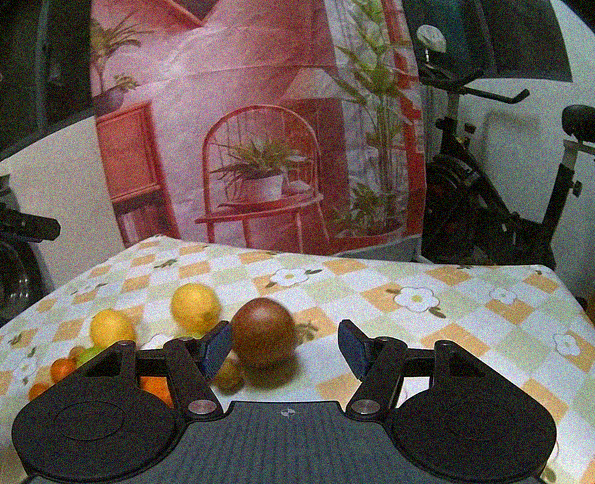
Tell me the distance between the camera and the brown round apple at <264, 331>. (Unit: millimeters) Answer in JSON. {"value_mm": 215}
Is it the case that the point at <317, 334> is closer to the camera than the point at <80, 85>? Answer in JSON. {"value": true}
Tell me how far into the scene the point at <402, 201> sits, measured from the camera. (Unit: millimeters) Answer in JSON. {"value_mm": 1108}
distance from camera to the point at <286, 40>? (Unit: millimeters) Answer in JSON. {"value_mm": 745}
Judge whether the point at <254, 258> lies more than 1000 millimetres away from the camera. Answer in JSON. {"value": false}
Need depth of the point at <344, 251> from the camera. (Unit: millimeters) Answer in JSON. {"value_mm": 1125}
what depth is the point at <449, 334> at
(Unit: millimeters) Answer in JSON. {"value_mm": 241}
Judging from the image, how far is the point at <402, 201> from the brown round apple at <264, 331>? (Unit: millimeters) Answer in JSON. {"value_mm": 1083}
